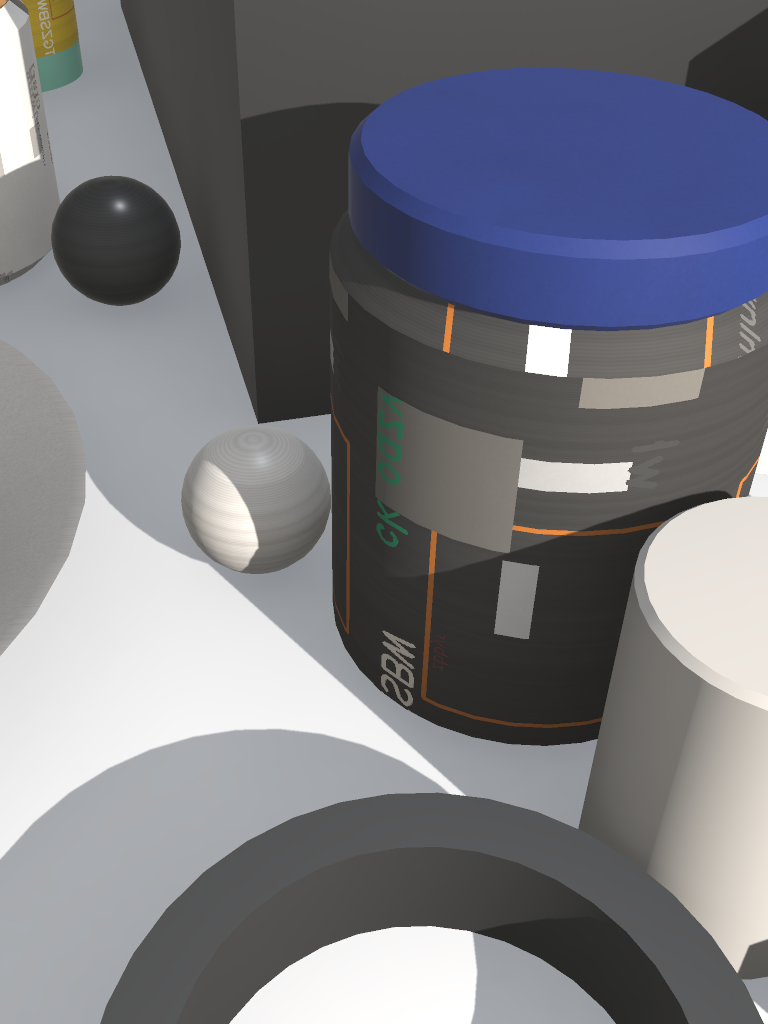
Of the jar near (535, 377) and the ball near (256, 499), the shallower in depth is the jar.
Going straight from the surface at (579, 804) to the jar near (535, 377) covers 94 mm.
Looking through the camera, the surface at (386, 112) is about 201 mm away.
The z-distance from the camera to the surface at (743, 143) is 194 mm.
